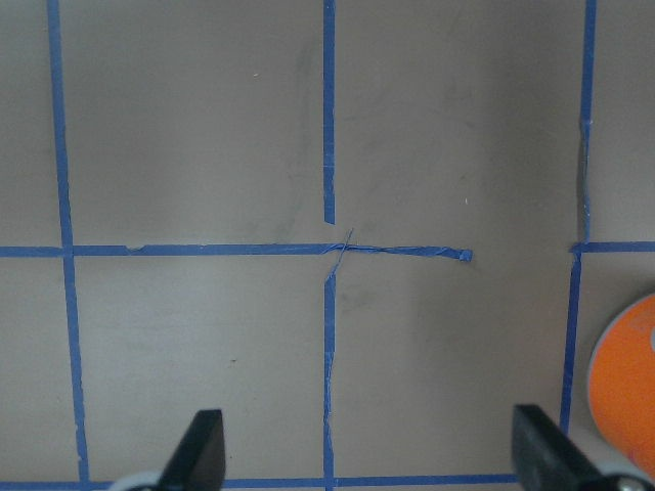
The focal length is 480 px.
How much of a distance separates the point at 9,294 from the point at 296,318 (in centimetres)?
26.9

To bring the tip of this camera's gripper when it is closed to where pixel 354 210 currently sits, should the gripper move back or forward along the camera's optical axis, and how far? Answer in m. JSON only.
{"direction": "forward", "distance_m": 0.281}

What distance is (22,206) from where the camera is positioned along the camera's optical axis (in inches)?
17.07

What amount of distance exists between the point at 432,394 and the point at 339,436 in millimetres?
100

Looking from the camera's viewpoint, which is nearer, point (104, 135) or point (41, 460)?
point (104, 135)

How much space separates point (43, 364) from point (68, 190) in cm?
16.8

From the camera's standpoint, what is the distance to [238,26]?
41.9 cm

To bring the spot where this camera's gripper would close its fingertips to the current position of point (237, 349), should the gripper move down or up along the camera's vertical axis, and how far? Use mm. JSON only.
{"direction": "down", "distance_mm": 40}

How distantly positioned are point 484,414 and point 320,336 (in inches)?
7.10

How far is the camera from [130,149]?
43.0 cm

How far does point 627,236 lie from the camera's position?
451mm

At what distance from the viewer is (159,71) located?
0.42 meters

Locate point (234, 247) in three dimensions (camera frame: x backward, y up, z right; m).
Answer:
(-0.442, 0.000, -0.087)

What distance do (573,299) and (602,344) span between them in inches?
1.91

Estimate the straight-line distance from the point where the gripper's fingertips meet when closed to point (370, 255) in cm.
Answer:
29.1

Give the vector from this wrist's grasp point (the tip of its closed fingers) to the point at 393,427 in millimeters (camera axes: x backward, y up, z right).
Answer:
(-306, -119, 51)

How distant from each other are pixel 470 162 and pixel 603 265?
6.45 inches

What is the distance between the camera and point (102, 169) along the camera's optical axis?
43.1 cm

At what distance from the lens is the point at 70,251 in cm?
43.9

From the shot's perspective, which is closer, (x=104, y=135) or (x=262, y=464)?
(x=104, y=135)

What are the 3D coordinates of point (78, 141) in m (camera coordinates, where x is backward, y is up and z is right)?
(-0.428, 0.095, -0.226)

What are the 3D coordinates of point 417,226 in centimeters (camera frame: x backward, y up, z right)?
(-44.4, 1.9, 8.2)

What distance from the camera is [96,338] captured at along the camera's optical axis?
1.474ft

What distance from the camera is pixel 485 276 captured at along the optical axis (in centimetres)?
45.1

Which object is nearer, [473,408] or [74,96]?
[74,96]
